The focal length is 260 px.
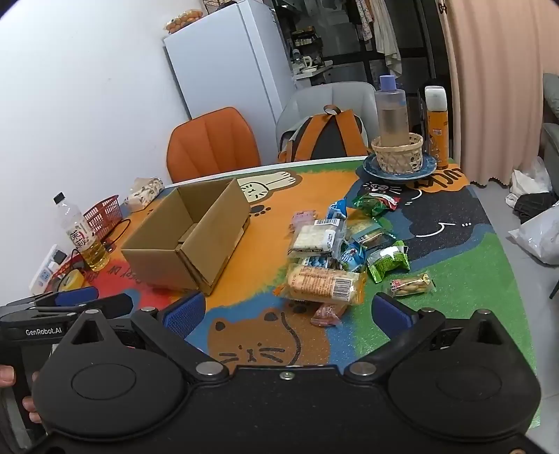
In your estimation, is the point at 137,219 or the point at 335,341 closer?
the point at 335,341

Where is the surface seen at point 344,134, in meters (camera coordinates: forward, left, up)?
(0.861, -0.203, 0.338)

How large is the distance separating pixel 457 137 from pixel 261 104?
127.2 centimetres

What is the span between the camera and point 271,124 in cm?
127.5

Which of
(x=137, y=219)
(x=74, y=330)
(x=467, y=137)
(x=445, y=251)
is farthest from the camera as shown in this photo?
(x=467, y=137)

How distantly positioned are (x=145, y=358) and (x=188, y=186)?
0.510 meters

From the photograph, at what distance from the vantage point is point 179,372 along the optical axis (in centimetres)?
5.1

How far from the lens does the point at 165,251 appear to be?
33.5 centimetres

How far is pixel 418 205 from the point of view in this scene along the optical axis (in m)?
0.433

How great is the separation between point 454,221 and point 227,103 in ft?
4.082

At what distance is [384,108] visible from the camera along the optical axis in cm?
43.7

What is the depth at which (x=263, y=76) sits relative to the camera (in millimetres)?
1126

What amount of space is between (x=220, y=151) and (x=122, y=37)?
854 mm

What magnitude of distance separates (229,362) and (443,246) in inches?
13.42

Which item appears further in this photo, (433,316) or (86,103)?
(86,103)

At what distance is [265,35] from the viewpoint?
106.0cm

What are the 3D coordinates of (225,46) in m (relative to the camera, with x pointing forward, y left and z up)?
(1.047, 0.305, 0.920)

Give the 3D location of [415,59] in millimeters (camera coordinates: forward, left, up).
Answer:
(2426, -1599, 2111)

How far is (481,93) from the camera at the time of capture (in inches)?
44.55

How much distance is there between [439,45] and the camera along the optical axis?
1916 millimetres

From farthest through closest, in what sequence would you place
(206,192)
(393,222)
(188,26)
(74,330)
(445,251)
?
(188,26), (206,192), (393,222), (445,251), (74,330)

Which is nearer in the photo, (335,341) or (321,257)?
(335,341)

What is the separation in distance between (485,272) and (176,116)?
59.03 inches
